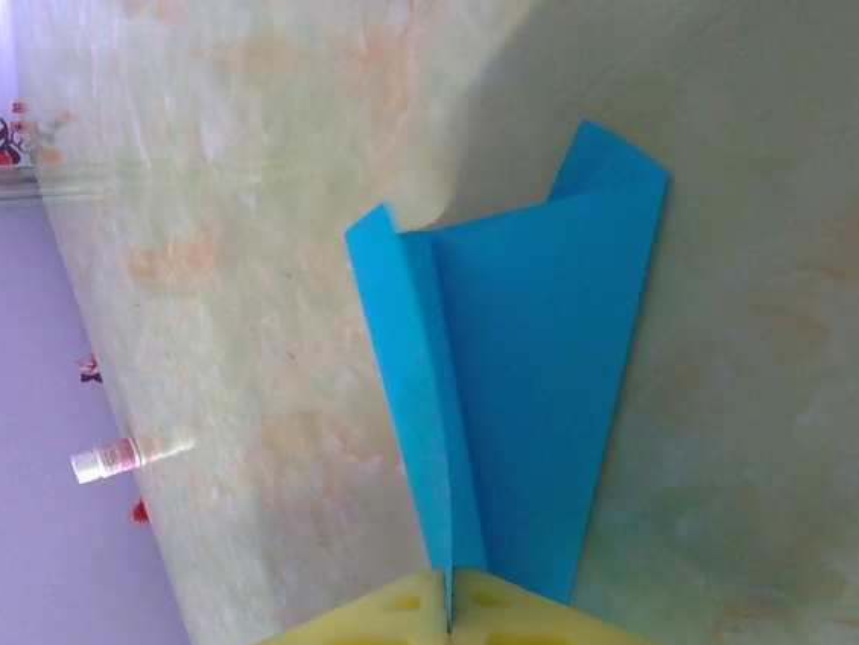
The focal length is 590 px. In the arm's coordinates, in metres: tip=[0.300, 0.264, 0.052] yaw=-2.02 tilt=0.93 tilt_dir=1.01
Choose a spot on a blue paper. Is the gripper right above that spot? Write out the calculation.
Blue paper: pixel (500, 315)
Where the gripper would land: (592, 517)
Gap right in the image ~ -0.018 m
Gap up in the image ~ 0.038 m
Image right, in the arm's axes = (cos(yaw), sin(yaw)) = (cos(-2.02), sin(-2.02)) = (-0.434, -0.901)
Image up, in the arm's axes = (-sin(yaw), cos(yaw)) = (0.901, -0.434)
Move = gap right * image right + gap up * image up = -0.018 * (-0.434, -0.901) + 0.038 * (0.901, -0.434) = (0.042, 0.000) m
Target = tip + move = (0.300, 0.264) + (0.042, 0.000) = (0.342, 0.264) m
Distance to move = sqrt(0.042**2 + 0.000**2) = 0.042 m
Lined up (within 0.02 m)? 0.042 >= 0.02, so no
